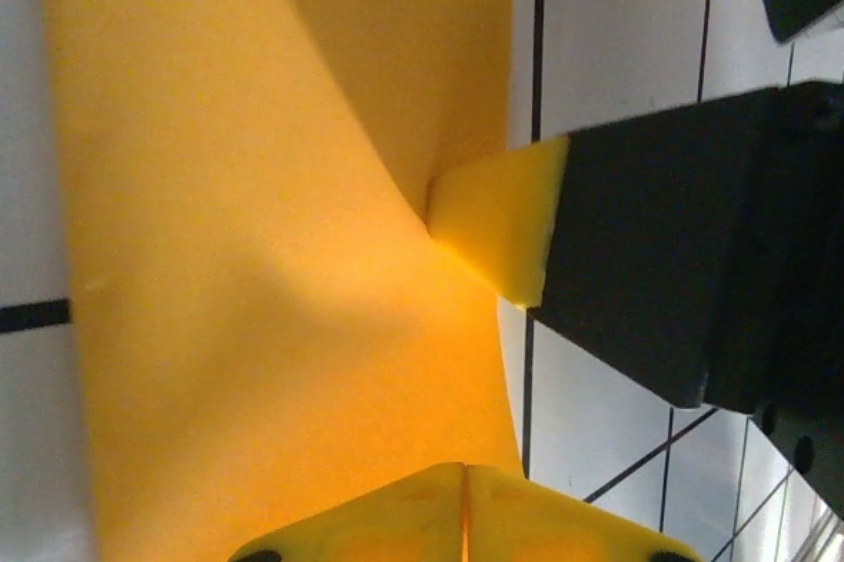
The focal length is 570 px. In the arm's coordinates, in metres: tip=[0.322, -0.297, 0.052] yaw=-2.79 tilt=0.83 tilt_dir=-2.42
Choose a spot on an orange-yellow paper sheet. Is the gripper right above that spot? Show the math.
Orange-yellow paper sheet: pixel (265, 96)
Going straight down, the gripper lands at: (327, 418)
Gap right in the image ≈ -0.010 m
Gap up in the image ≈ 0.065 m
Image right, in the arm's axes = (cos(yaw), sin(yaw)) = (cos(-2.79), sin(-2.79)) = (-0.939, -0.344)
Image up, in the arm's axes = (-sin(yaw), cos(yaw)) = (0.344, -0.939)
Move = gap right * image right + gap up * image up = -0.010 * (-0.939, -0.344) + 0.065 * (0.344, -0.939) = (0.032, -0.058) m
New position = tip + move = (0.322, -0.297) + (0.032, -0.058) = (0.354, -0.355) m
Length of the move = sqrt(0.032^2 + (-0.058)^2) = 0.066 m
Lined up (within 0.02 m)? 0.066 >= 0.02, so no
